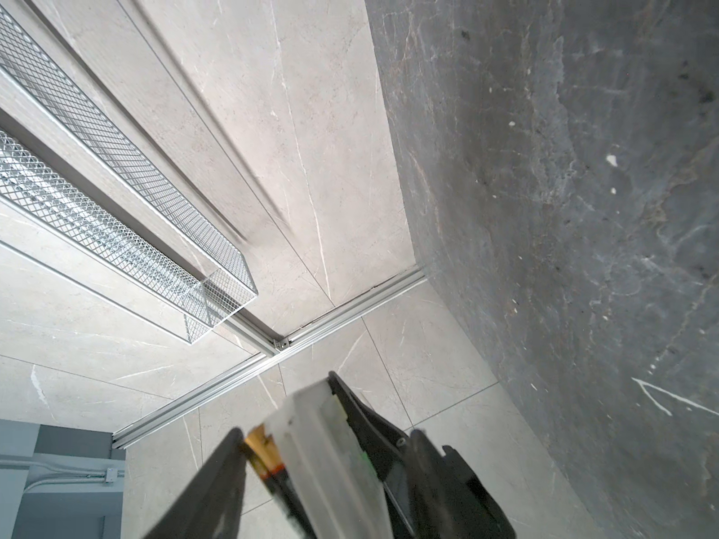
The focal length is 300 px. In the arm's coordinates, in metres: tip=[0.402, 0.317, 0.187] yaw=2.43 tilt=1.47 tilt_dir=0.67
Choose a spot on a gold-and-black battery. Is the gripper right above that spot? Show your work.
Gold-and-black battery: at (262, 450)
Spot straight below the gripper: right of the picture
Error right in the picture ≈ -0.018 m
Error up in the picture ≈ 0.015 m
Picture right, in the arm's axes = (cos(yaw), sin(yaw)) = (cos(2.43), sin(2.43)) = (-0.757, 0.653)
Picture up, in the arm's axes = (-sin(yaw), cos(yaw)) = (-0.653, -0.757)
Move = error right × picture right + error up × picture up = -0.018 × (-0.757, 0.653) + 0.015 × (-0.653, -0.757) = (0.004, -0.023) m
New position = tip + move = (0.402, 0.317) + (0.004, -0.023) = (0.406, 0.294) m
Length of the move = √(0.004² + (-0.023)²) = 0.023 m
Lined up (within 0.02 m)? 0.023 ≥ 0.02, so no
